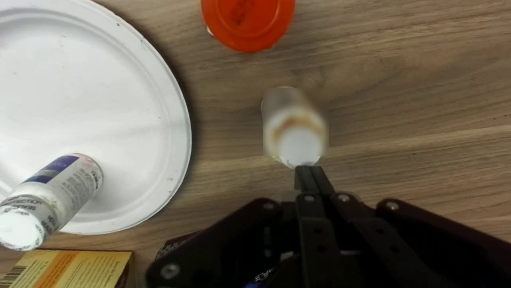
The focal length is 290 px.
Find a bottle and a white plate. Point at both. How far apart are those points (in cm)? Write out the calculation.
Bottle: pixel (43, 202), depth: about 21.4 cm
White plate: pixel (93, 103), depth: about 25.6 cm
Gap in the image plane: about 8.0 cm
Depth gap = 25.6 - 21.4 = 4.2 cm
Total distance = sqrt(gap in the image plane^2 + depth gap^2) = sqrt(8.0^2 + 4.2^2) = 9.0 cm
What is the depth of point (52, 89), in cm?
25.1
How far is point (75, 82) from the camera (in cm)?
24.9
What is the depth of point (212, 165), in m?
0.286
